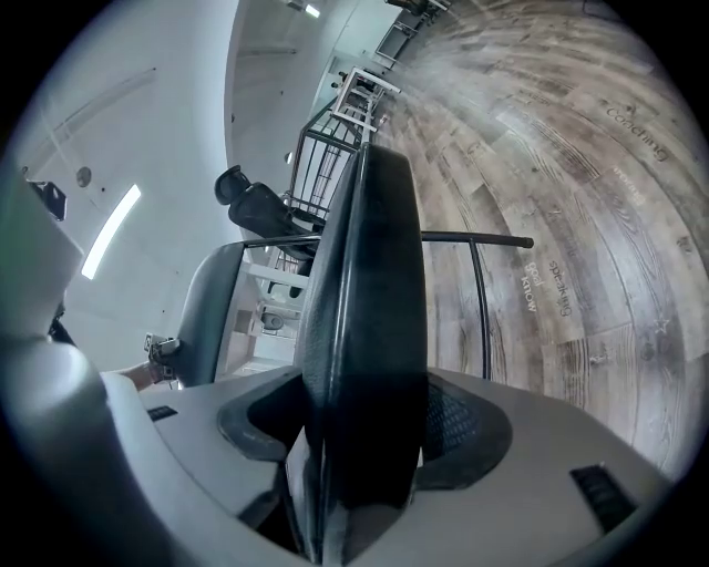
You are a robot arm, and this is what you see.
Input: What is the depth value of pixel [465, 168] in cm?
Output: ~51.1 centimeters
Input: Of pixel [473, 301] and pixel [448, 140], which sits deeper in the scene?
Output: pixel [448, 140]
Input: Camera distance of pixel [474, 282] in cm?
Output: ~43.4 centimeters
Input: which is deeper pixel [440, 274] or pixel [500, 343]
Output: pixel [440, 274]
